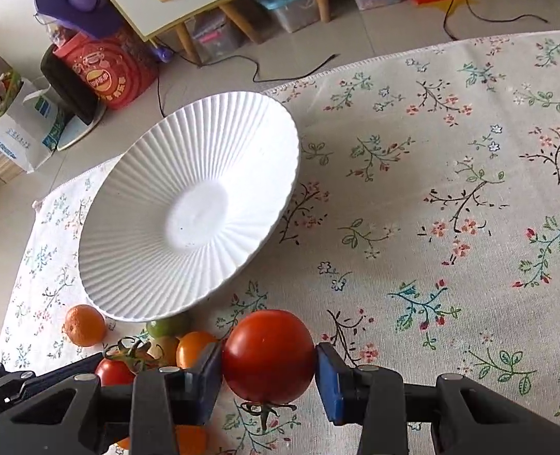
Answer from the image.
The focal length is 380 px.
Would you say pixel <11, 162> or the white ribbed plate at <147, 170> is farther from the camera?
Pixel <11, 162>.
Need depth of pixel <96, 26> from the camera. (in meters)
1.013 meters.
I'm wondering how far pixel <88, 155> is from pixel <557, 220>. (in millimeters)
1341 millimeters.
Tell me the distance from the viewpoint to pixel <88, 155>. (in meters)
1.211 meters.
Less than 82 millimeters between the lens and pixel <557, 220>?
No.
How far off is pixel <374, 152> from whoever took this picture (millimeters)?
278 millimeters.
